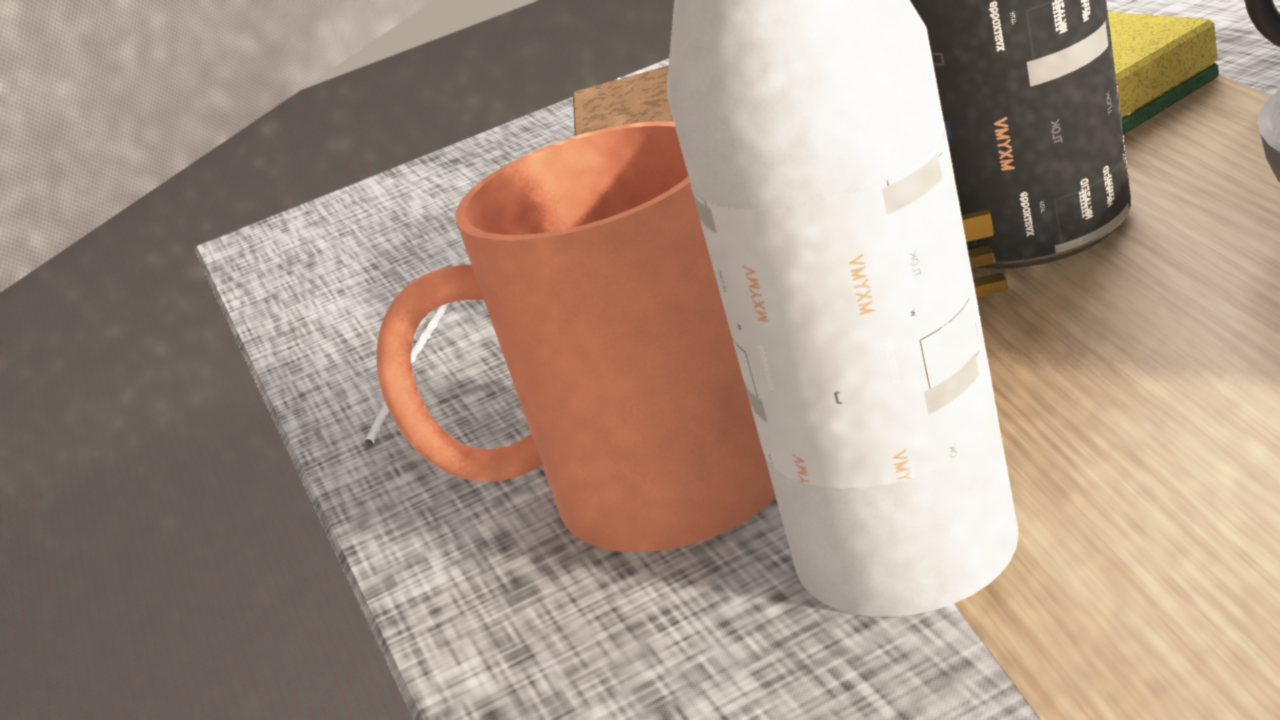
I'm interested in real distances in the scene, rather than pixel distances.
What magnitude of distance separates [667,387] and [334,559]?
190.6 cm

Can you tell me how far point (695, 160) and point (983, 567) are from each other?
128mm

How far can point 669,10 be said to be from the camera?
448.8cm

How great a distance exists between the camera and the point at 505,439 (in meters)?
0.509

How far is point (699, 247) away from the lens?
39.4 centimetres

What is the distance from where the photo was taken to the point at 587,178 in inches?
17.71

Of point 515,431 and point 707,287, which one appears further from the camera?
point 515,431

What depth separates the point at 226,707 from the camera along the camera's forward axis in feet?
6.467

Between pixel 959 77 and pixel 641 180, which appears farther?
pixel 959 77

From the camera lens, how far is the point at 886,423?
346 mm

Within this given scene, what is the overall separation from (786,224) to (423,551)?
190 millimetres

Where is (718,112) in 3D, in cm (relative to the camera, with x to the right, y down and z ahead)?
(1.7, -5.3, 31.7)

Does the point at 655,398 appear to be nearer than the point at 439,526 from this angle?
Yes

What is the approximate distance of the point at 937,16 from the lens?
1.567ft

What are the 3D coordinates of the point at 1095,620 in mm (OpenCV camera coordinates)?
(109, 62, 352)

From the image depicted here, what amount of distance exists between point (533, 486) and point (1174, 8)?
1.382ft

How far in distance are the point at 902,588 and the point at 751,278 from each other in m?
0.091

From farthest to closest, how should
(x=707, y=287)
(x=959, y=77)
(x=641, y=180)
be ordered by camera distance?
(x=959, y=77) → (x=641, y=180) → (x=707, y=287)

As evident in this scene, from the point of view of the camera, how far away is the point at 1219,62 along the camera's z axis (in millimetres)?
630

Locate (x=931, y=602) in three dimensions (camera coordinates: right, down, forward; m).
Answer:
(0.073, 0.061, 0.370)

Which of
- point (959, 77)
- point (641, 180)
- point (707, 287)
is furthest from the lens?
point (959, 77)

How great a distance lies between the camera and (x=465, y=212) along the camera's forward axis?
414 millimetres
